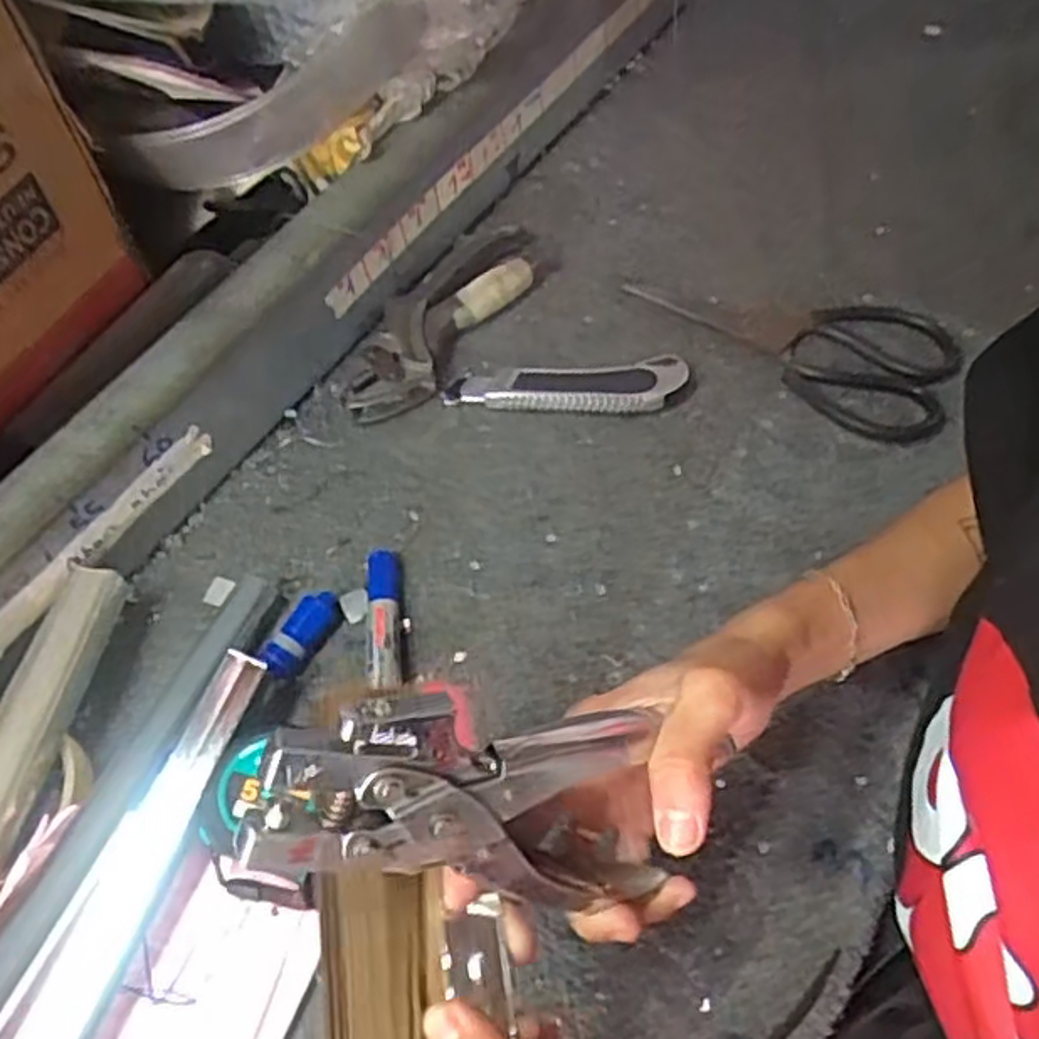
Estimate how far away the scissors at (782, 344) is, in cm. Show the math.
Opposite edges: (621, 284), (947, 381)
Physical size across the view ~ 21.5 cm
Size in pixels = sqrt((947 - 621)**2 + (381 - 284)**2) = 340 px
Focal length ~ 940 px
Depth = focal length * physical size / size in pixels = 940 * 21.5 / 340 = 59.4 cm
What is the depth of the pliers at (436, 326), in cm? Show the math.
Opposite edges: (523, 227), (354, 421)
Physical size across the view ~ 16.8 cm
Size in pixels = sqrt((523 - 354)**2 + (421 - 227)**2) = 257 px
Depth = focal length * physical size / size in pixels = 940 * 16.8 / 257 = 61.4 cm
